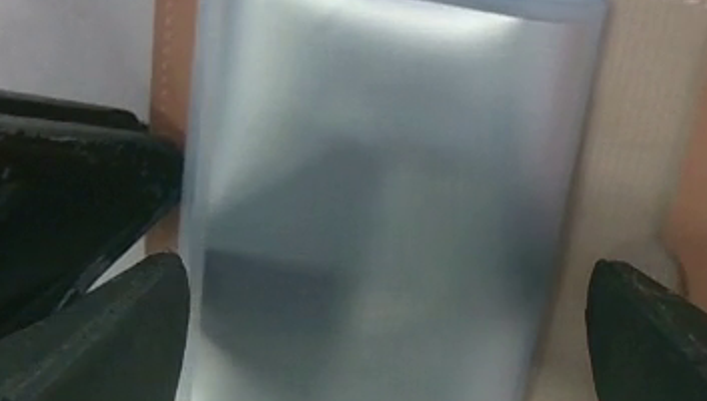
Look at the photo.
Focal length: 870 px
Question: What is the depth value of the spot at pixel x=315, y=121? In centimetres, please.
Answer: 15.0

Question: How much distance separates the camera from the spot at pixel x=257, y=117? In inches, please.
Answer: 6.0

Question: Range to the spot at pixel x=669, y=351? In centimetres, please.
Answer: 10.5

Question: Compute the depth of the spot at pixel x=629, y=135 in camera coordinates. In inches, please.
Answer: 5.6

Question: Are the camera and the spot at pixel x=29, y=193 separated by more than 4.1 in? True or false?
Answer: true

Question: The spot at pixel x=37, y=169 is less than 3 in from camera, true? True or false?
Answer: false

